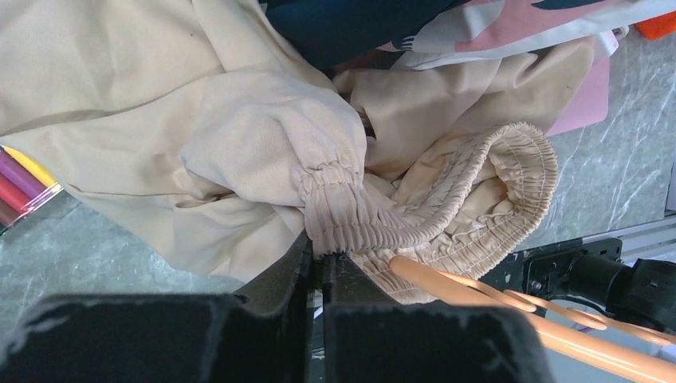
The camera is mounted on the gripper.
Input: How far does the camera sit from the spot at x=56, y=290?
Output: Around 27.0 centimetres.
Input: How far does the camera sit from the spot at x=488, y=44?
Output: Around 16.4 centimetres.
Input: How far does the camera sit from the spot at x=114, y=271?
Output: Around 28.3 centimetres.
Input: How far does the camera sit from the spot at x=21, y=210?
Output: Around 24.1 centimetres.
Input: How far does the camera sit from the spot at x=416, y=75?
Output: Around 26.2 centimetres.
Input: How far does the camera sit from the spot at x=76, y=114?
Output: Around 23.2 centimetres.
